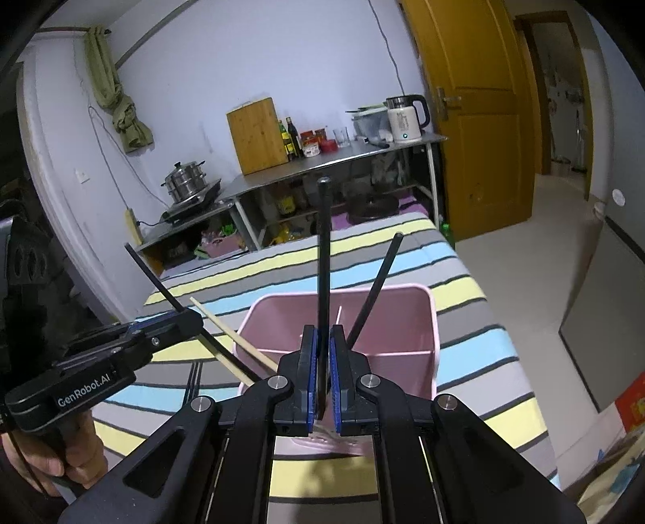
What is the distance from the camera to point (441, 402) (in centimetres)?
6.2

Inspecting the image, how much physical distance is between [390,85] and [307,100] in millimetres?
535

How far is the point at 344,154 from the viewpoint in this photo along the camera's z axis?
116.7 cm

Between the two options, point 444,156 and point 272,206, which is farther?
point 272,206

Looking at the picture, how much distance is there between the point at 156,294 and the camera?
23.83 inches

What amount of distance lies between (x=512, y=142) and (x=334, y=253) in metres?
1.544

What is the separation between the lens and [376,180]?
142.4 cm

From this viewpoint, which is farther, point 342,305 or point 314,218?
point 314,218

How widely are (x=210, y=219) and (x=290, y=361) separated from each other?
1365mm

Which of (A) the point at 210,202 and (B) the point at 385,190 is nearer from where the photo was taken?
(A) the point at 210,202

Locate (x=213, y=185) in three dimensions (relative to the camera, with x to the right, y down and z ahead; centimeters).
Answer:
(-63.7, -50.5, 131.7)

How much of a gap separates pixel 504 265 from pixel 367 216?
2.930 feet

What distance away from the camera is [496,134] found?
1044mm

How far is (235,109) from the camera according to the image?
124.1 centimetres

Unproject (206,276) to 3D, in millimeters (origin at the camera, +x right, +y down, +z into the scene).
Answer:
(-289, 17, 586)

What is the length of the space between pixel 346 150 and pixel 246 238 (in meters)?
0.717

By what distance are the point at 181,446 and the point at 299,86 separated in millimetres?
1638

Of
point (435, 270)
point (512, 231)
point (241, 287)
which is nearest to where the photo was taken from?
point (435, 270)

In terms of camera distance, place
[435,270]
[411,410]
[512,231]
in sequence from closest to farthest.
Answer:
[411,410] → [435,270] → [512,231]

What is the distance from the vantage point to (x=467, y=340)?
25.5 cm

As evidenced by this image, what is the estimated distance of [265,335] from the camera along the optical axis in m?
0.218

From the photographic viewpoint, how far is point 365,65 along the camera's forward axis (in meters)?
1.122

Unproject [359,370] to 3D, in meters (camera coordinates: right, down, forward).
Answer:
(0.014, 0.037, 0.085)
